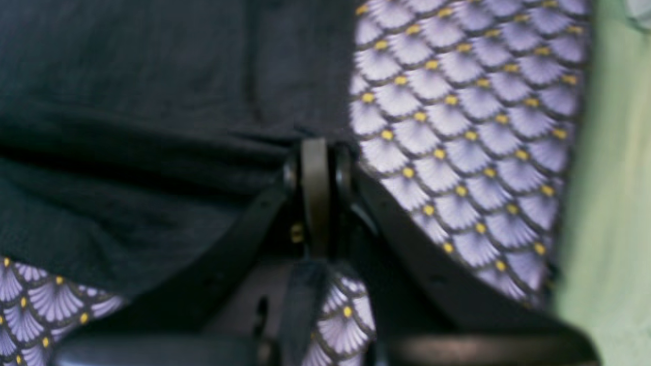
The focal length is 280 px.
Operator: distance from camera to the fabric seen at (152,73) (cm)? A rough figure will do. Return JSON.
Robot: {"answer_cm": 19}
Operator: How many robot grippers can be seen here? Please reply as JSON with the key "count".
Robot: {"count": 1}
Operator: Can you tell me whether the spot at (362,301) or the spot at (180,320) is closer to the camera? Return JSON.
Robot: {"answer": "spot at (180,320)"}
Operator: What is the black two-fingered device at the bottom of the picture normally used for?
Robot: gripping and picking things up
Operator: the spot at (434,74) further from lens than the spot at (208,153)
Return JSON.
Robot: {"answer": true}
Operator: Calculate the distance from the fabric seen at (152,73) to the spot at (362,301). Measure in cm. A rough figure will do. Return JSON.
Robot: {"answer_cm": 20}
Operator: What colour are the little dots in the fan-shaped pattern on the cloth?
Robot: yellow
